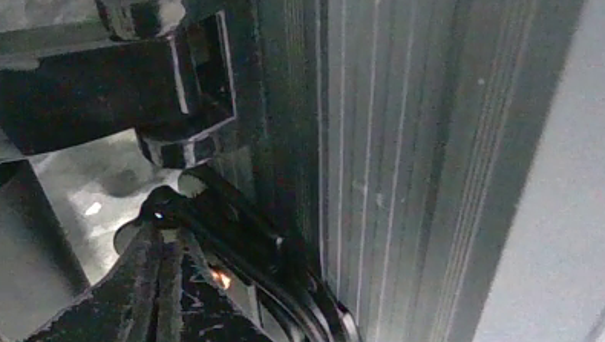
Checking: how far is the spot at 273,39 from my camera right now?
9.6cm, roughly.
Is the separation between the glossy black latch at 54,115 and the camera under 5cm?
no
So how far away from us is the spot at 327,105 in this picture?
Roughly 9.6cm.
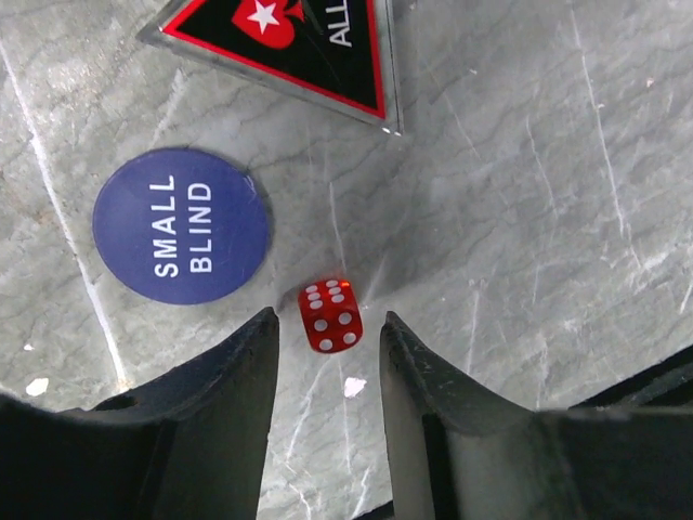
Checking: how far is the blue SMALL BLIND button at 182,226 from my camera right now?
13.4cm, roughly.
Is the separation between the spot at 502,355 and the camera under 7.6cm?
no
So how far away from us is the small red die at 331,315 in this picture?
Roughly 14.1cm.
